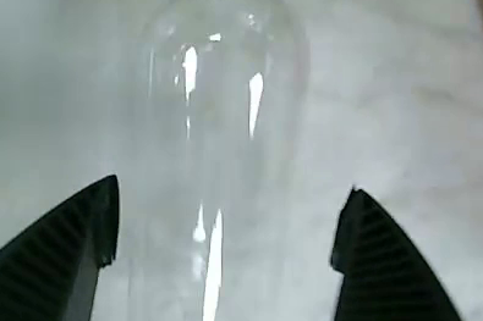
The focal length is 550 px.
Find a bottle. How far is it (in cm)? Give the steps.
Position in the image: (225, 60)
Opposite edges: (136, 135), (292, 150)
Size in pixels = sqrt((292 - 136)**2 + (150 - 135)**2) = 157 px
Real size ~ 4.8 cm
Depth = focal length * real size / size in pixels = 550 * 4.8 / 157 = 16.8 cm
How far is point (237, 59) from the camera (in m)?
0.16
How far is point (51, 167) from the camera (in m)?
0.17
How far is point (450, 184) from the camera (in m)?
0.18
